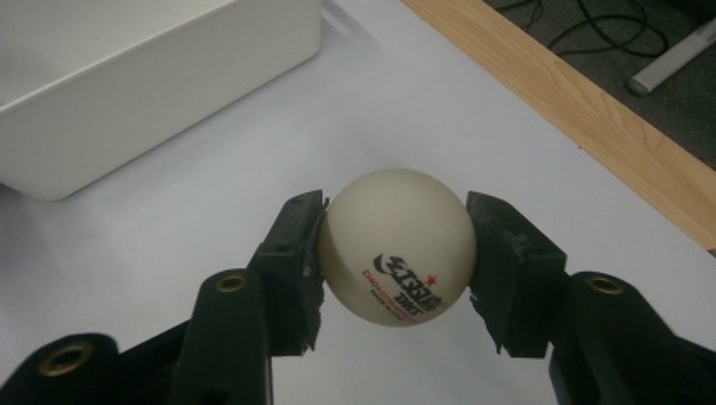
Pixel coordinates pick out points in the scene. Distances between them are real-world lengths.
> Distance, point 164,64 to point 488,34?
~32.6 cm.
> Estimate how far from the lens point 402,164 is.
~30.6 cm.
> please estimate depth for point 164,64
~24.5 cm.
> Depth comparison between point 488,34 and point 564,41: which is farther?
Point 564,41.
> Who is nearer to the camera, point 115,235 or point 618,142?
Point 115,235.
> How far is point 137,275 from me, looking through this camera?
~25.9 cm.
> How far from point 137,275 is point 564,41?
~147.2 cm.
